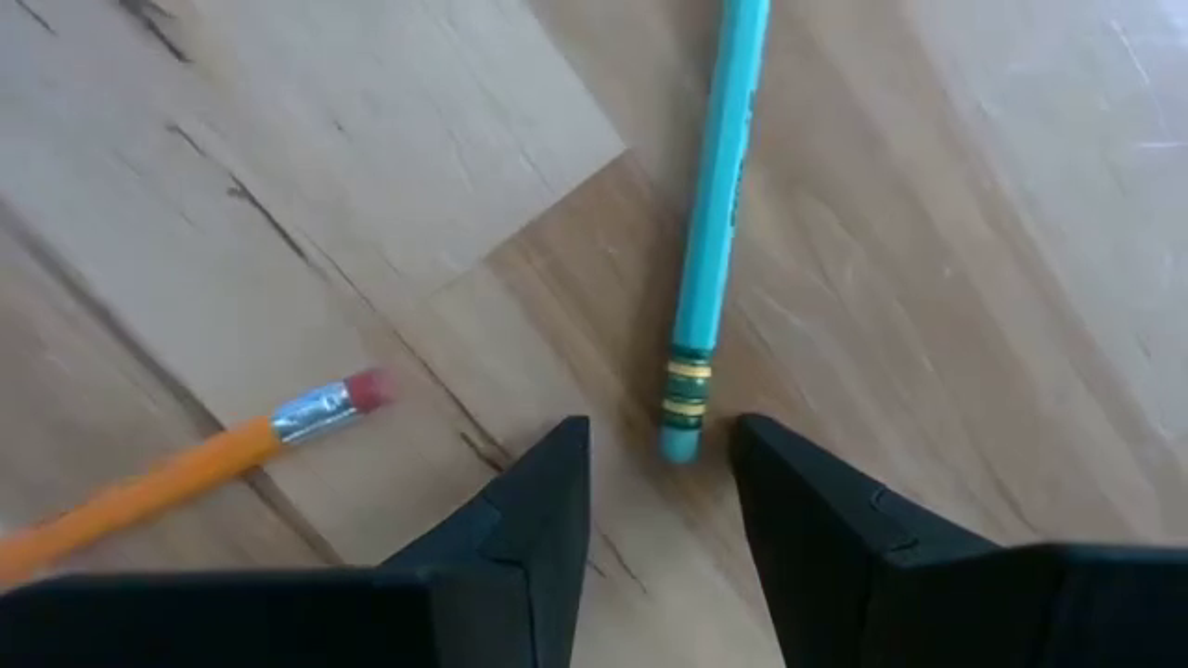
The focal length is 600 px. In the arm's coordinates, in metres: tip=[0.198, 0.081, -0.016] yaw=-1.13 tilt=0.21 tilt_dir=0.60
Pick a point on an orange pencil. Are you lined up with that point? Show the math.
Orange pencil: pixel (327, 407)
Going straight down, the gripper lands at: (662, 442)
Gap right in the picture ≈ -0.060 m
Gap up in the picture ≈ 0.006 m
Picture right, in the arm's axes = (cos(yaw), sin(yaw)) = (cos(-1.13), sin(-1.13)) = (0.427, -0.904)
Picture up, in the arm's axes = (-sin(yaw), cos(yaw)) = (0.904, 0.427)
Move = gap right × picture right + gap up × picture up = -0.060 × (0.427, -0.904) + 0.006 × (0.904, 0.427) = (-0.020, 0.057) m
Goal = tip + move = (0.198, 0.081) + (-0.020, 0.057) = (0.178, 0.138) m
Distance to move = √((-0.020)² + 0.057²) = 0.060 m
Lined up (within 0.02 m)? 0.060 ≥ 0.02, so no
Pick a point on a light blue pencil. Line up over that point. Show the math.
Light blue pencil: pixel (715, 219)
Going straight down, the gripper lands at: (662, 442)
Gap right in the picture ≈ 0.009 m
Gap up in the picture ≈ 0.039 m
Picture right, in the arm's axes = (cos(yaw), sin(yaw)) = (cos(-1.13), sin(-1.13)) = (0.427, -0.904)
Picture up, in the arm's axes = (-sin(yaw), cos(yaw)) = (0.904, 0.427)
Move = gap right × picture right + gap up × picture up = 0.009 × (0.427, -0.904) + 0.039 × (0.904, 0.427) = (0.039, 0.009) m
Goal = tip + move = (0.198, 0.081) + (0.039, 0.009) = (0.237, 0.090) m
Distance to move = √(0.039² + 0.009²) = 0.040 m
Lined up already (within 0.02 m)? 0.040 ≥ 0.02, so no
